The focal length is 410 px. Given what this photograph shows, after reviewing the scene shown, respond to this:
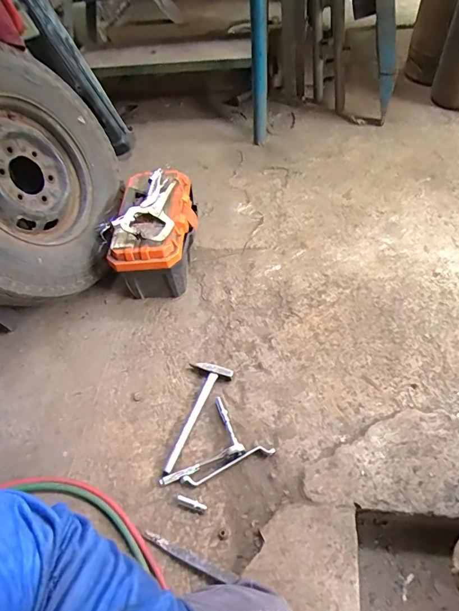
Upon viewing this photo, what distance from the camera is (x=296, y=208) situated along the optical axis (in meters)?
1.46

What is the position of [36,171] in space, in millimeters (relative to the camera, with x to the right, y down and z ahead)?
(-527, -368, 1121)

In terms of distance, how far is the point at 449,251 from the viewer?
1252 mm

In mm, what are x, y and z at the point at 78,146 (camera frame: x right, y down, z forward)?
(-458, -484, 1247)

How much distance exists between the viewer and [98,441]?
98.5cm

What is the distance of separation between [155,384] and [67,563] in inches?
29.75

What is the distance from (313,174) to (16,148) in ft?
3.36

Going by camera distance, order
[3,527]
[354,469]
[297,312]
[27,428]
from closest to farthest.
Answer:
[3,527], [354,469], [27,428], [297,312]

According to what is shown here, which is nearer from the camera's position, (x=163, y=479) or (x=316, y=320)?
(x=163, y=479)

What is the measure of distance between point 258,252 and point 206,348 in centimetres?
39.0

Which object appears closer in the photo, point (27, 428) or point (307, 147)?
point (27, 428)

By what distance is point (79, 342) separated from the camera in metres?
1.19

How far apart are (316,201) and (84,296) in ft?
2.83

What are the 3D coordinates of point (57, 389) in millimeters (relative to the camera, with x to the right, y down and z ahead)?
(-457, 223, 1090)

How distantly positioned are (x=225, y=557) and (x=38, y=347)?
0.76 m

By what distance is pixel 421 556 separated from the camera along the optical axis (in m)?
0.86

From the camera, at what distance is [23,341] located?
3.968 ft

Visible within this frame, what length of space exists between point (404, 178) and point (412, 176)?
0.107 ft

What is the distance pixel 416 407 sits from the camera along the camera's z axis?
3.124 feet

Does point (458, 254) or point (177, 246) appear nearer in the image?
point (177, 246)

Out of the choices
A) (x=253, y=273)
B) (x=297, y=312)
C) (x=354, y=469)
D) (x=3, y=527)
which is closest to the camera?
(x=3, y=527)

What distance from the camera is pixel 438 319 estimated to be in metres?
1.10

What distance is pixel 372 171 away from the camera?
1.54 m
